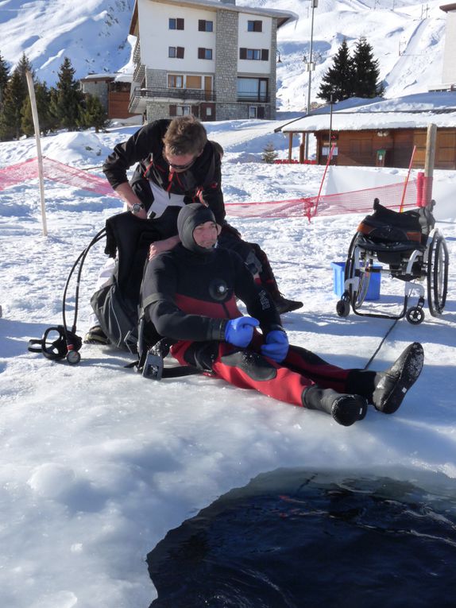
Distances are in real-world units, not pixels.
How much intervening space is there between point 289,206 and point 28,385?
32.3 feet

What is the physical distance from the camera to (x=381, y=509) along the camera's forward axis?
8.98ft

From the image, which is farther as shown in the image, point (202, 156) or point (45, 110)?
point (45, 110)

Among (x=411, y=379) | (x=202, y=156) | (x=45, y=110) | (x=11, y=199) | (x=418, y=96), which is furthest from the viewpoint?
(x=45, y=110)

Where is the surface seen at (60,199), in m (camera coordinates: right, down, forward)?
(-3.60, -2.25, 14.73)

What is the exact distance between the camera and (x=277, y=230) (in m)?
11.2

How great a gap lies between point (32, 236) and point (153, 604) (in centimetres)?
887

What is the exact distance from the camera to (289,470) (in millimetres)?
3012

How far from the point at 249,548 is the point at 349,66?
53798 millimetres

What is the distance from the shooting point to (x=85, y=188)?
1521cm

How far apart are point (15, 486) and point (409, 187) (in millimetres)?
11898

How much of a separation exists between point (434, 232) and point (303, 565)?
385cm

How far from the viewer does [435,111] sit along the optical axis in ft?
100

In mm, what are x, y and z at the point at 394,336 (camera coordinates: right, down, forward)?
(1203, 235, 4953)

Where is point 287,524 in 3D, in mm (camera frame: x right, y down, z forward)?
(230, 846, 2625)

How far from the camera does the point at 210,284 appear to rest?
3.91m

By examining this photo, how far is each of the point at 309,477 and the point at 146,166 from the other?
2650mm

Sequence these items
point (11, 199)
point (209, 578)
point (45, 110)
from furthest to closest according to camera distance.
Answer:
1. point (45, 110)
2. point (11, 199)
3. point (209, 578)

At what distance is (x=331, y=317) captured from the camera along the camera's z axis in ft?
18.3

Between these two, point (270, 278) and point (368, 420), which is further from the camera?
point (270, 278)

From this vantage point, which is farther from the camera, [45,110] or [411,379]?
[45,110]

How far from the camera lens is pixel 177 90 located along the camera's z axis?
46.3 metres

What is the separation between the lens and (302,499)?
2.81m
